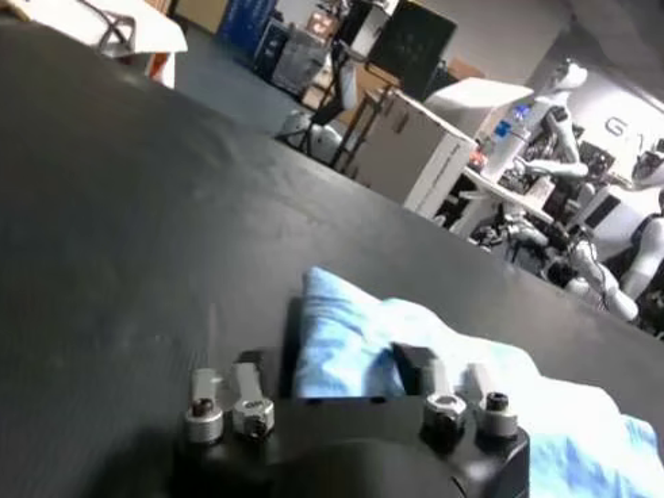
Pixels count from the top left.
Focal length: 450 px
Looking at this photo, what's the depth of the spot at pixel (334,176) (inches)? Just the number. 22.8
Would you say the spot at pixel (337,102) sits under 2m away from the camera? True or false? false
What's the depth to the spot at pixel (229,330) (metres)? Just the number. 0.234
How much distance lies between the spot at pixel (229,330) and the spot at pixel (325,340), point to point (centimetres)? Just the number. 5.1
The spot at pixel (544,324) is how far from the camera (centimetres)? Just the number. 51.7
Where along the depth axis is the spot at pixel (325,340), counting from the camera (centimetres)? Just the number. 22.8
